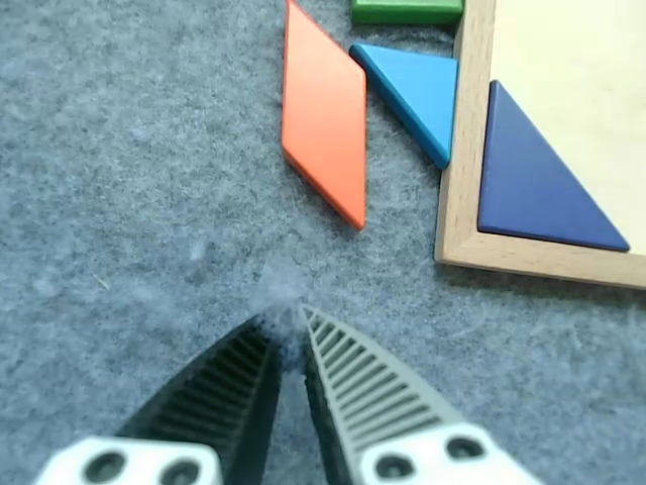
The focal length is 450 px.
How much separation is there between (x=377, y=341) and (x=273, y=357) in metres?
0.034

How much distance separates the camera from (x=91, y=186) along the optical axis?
0.139 m

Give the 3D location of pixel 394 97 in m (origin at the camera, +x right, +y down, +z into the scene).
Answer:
(0.022, -0.044, 0.139)

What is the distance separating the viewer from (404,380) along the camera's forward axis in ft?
0.310

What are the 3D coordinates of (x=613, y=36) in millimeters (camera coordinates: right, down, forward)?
(96, -68, 151)

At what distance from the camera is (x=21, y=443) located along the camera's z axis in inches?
5.02

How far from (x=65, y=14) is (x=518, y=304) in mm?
170

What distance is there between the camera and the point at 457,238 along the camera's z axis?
0.132 m

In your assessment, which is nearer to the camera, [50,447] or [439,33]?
[50,447]

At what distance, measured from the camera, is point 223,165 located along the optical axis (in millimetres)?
142

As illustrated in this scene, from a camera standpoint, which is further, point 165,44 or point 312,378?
point 165,44

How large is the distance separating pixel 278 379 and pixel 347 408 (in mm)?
34

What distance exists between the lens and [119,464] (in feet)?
0.235

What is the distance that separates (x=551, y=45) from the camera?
5.88 inches

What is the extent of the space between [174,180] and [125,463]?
0.293ft

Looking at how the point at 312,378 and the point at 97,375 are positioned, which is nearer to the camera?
the point at 312,378

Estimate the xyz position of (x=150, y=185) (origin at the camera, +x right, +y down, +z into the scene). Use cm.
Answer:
(-5.3, -1.8, 14.0)

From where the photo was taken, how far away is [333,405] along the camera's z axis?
0.091m

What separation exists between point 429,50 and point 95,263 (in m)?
0.125

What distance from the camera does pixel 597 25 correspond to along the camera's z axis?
15.1 cm

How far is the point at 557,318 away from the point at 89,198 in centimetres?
14.7
